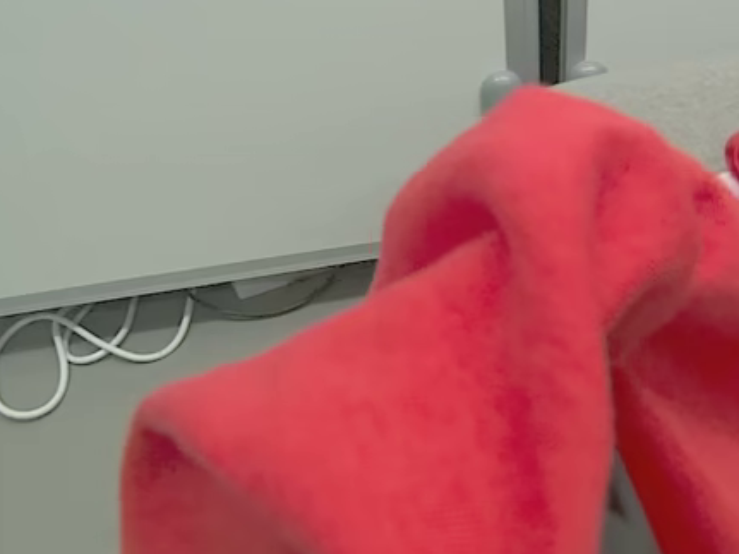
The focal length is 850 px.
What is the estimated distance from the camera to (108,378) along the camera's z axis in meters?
0.87

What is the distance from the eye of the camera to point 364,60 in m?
0.75

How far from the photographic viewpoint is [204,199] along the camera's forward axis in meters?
0.81

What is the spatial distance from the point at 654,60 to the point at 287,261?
0.40 meters

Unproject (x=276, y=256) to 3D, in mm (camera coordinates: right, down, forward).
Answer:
(-88, -20, 856)

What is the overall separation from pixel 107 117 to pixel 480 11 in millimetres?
328

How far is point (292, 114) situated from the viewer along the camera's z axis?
0.77 meters

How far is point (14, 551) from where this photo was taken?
71.5 centimetres

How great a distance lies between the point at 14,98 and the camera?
0.75 metres

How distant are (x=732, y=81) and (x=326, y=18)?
38.6 cm

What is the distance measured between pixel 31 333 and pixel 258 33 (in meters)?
0.43

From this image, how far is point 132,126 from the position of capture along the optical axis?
0.77 m

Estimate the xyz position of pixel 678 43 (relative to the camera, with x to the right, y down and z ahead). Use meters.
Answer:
(0.282, -0.217, 0.747)

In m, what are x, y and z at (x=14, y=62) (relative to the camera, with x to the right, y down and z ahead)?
(-0.276, -0.169, 0.734)

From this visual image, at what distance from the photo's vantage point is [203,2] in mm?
712

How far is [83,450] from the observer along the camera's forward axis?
79.6 centimetres
